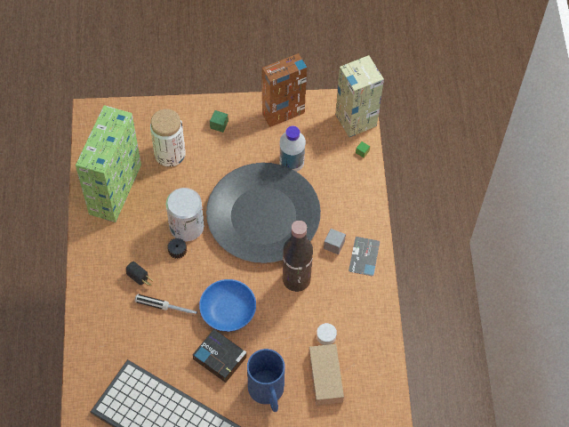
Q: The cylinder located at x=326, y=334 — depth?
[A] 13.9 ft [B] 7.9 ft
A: [B] 7.9 ft
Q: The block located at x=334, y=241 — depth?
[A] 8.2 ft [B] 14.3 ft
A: [A] 8.2 ft
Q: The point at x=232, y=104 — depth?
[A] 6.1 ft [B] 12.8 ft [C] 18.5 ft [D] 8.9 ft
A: [D] 8.9 ft
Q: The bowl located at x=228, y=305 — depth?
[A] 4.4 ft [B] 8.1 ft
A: [B] 8.1 ft
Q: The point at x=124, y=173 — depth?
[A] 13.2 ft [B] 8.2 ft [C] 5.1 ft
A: [B] 8.2 ft
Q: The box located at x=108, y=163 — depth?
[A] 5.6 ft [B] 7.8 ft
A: [B] 7.8 ft
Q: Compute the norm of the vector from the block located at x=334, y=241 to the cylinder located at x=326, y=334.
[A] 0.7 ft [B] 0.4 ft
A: [A] 0.7 ft
